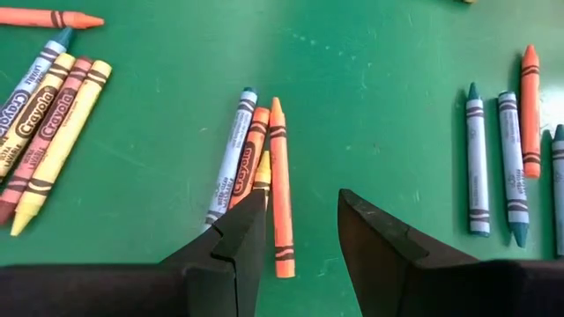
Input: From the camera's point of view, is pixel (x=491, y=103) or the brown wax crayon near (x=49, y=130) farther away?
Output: Pixel (x=491, y=103)
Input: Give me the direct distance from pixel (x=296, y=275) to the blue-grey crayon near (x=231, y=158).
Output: Roughly 6.5 cm
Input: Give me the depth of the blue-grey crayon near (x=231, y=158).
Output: Roughly 14.4 cm
